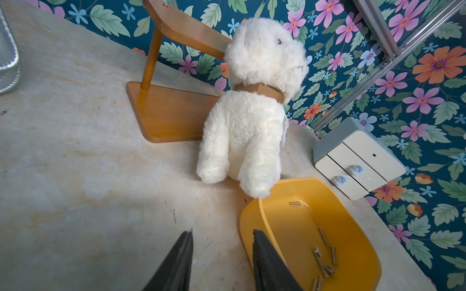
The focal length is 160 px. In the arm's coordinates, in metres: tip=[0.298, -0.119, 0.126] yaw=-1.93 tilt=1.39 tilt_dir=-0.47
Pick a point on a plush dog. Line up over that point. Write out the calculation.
Plush dog: pixel (252, 121)
Spot straight below the gripper: (165, 286)
Error right in the image ~ 0.038 m
Error up in the image ~ 0.144 m
Image right, in the arm's axes = (cos(yaw), sin(yaw)) = (cos(-1.93), sin(-1.93)) = (-0.352, -0.936)
Image up, in the arm's axes = (-sin(yaw), cos(yaw)) = (0.936, -0.352)
Move = error right * image right + error up * image up = 0.038 * (-0.352, -0.936) + 0.144 * (0.936, -0.352) = (0.121, -0.086) m
Target = tip + move = (0.298, -0.119) + (0.121, -0.086) = (0.419, -0.205) m
Distance to move = sqrt(0.121**2 + (-0.086)**2) = 0.148 m
Lined up already (within 0.02 m)? 0.148 >= 0.02, so no
